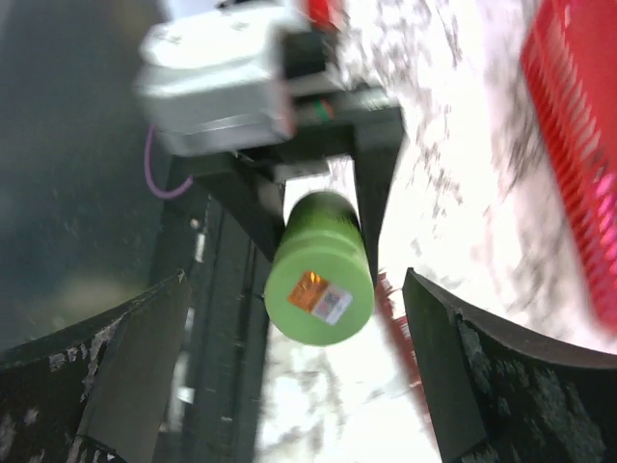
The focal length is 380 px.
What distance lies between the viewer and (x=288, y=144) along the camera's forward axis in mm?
178

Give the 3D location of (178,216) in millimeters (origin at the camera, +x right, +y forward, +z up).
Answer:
(-174, 497, 22)

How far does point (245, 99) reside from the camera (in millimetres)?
110

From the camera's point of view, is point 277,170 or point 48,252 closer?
point 277,170

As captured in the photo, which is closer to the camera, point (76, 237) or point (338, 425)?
point (338, 425)

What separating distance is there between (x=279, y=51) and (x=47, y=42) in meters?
0.713

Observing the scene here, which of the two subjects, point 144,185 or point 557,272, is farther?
point 144,185

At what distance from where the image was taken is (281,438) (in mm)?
408

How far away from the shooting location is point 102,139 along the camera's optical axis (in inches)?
21.50

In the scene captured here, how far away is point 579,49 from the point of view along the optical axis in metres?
0.377

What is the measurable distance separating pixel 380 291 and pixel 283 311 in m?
0.272

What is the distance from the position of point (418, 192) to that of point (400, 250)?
8.0 centimetres

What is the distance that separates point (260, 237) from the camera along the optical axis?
8.52 inches

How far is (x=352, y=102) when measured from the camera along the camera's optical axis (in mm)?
165

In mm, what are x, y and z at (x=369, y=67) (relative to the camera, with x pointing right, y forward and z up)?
(85, 546, 241)

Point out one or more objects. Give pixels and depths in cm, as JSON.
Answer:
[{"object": "pill organizer", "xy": [397, 329], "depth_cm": 41.0}]

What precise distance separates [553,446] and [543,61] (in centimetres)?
52.0

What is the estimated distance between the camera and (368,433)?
40.1cm
